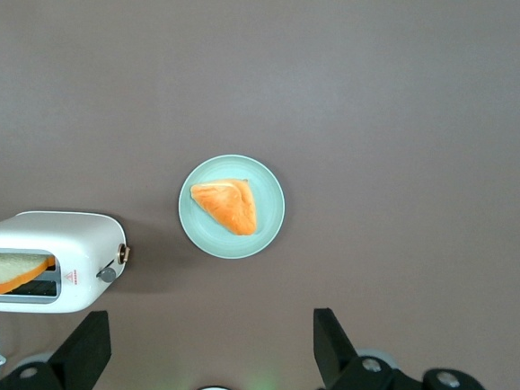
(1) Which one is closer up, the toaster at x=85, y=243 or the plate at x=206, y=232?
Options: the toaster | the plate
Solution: the toaster
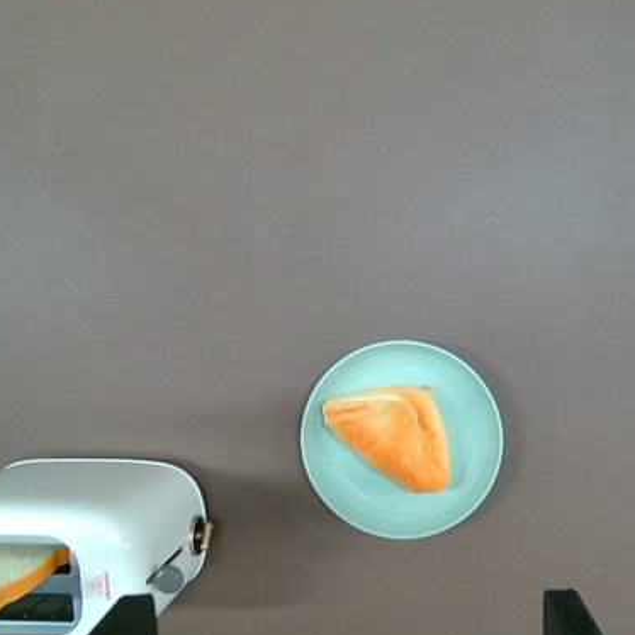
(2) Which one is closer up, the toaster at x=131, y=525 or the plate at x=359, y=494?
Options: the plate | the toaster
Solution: the toaster
